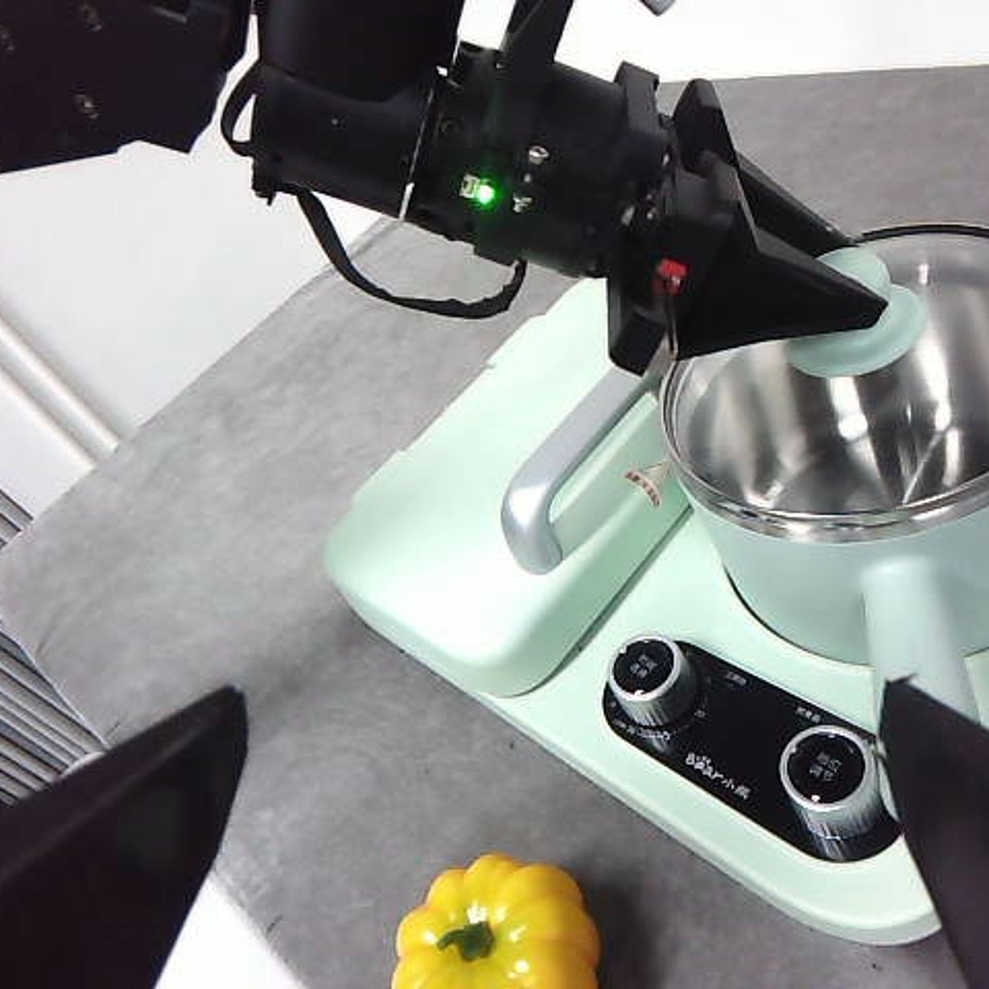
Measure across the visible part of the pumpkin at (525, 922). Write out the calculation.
Physical size ≈ 7.7 cm
Opposite edges: (402, 922), (594, 922)
Size in the image = 594 − 402 = 192 px
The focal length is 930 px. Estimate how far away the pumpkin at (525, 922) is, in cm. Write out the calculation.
Distance = focal length × physical size / size in the image = 930 × 7.7 / 192 = 37.3 cm
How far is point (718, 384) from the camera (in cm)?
39.0
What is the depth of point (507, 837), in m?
0.441
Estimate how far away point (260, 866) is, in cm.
48.7
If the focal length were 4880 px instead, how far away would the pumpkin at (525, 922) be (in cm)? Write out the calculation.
Distance = focal length × physical size / size in the image = 4880 × 7.7 / 192 = 195.7 cm
